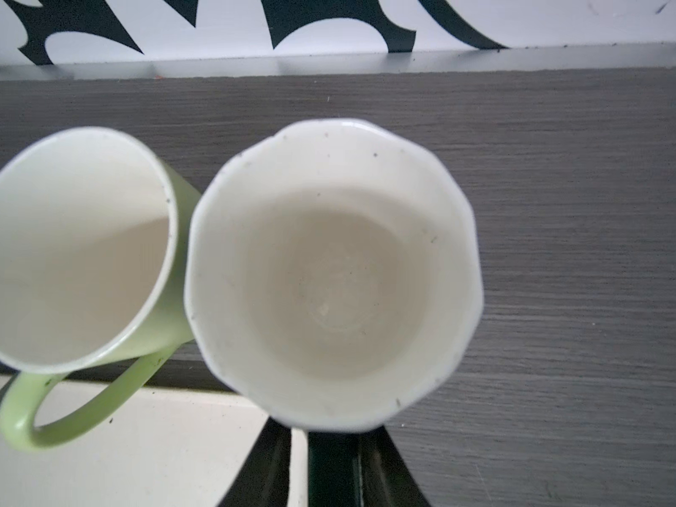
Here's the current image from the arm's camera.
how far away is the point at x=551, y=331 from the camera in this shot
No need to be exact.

18 cm.

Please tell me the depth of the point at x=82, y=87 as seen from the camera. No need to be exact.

24 cm.

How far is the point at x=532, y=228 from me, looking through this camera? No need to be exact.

20 cm.

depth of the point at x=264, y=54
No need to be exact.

26 cm.

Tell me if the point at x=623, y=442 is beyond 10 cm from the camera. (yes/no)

Yes.

